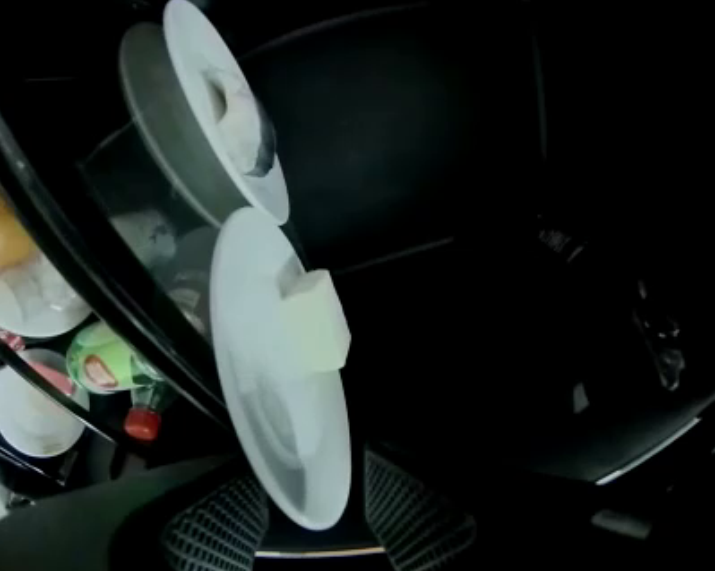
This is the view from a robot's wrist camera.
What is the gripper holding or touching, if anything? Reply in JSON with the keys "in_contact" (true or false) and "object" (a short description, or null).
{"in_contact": true, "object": "white plate"}
Camera-to-spot at pixel <83, 444> range, in centimeters? Digits only.
21.9
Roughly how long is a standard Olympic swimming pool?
An Olympic swimming pool is about 50 metres long.
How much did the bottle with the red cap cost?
Can't tell from the photo.
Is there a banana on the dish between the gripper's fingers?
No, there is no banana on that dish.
